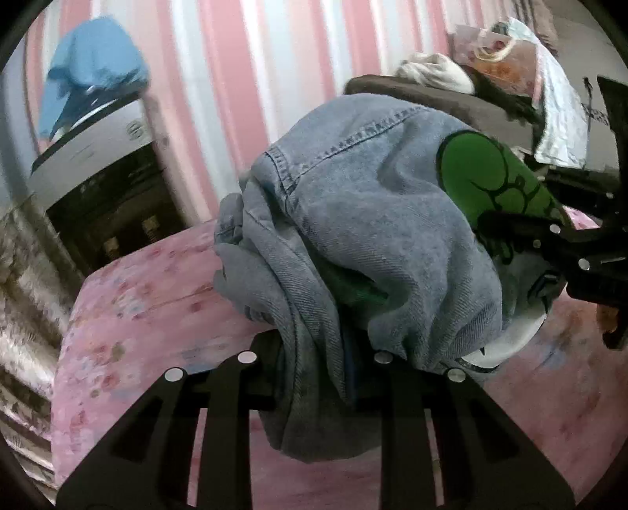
The distance from the camera to the point at 329,181 is 12.7cm.
The distance from the camera to the pink floral bedspread near 128,297 is 27.8cm.
The distance from the camera to the point at 385,274 is 8.9cm.
The distance from the camera to the point at 235,369 is 7.0cm.
The distance from the camera to the point at 395,353 is 8.1cm.
The distance from the camera to the point at 507,208 is 11.0cm.
The depth of the point at 317,68 is 68.2cm.
Seen from the camera, the point at 456,354 lies at a depth of 8.5cm.
